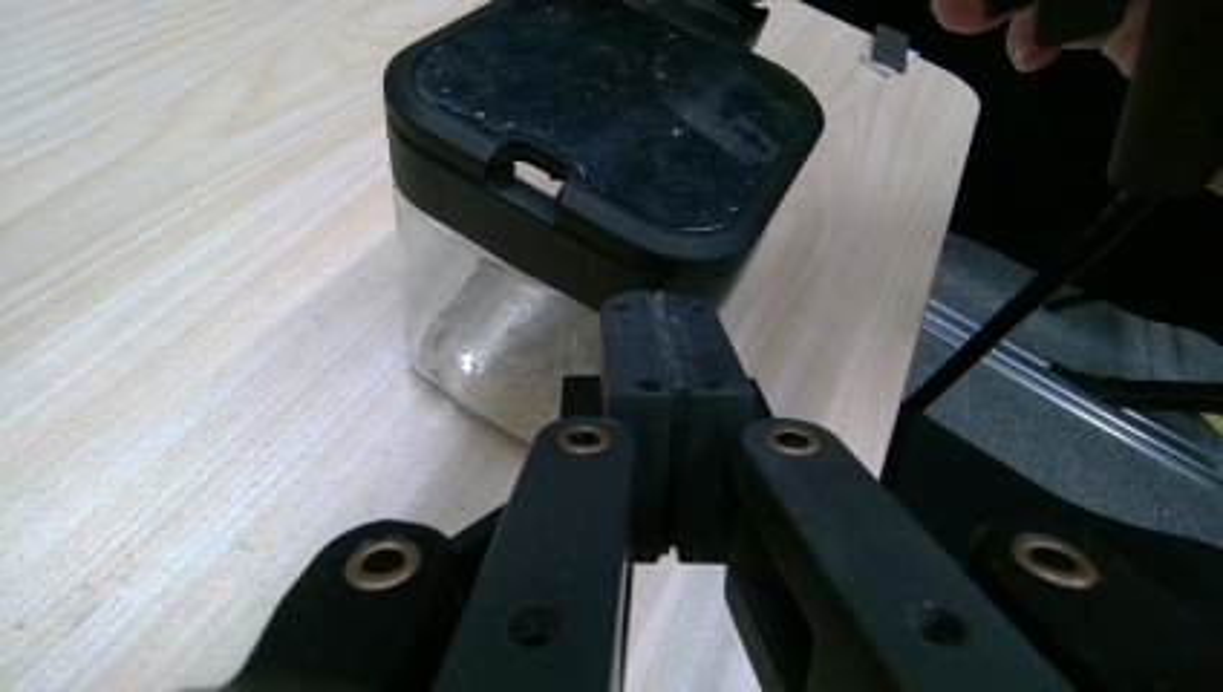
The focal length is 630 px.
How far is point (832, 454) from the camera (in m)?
0.07
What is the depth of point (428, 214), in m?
0.12
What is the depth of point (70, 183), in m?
0.19
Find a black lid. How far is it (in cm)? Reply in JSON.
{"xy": [578, 87], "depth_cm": 11.5}
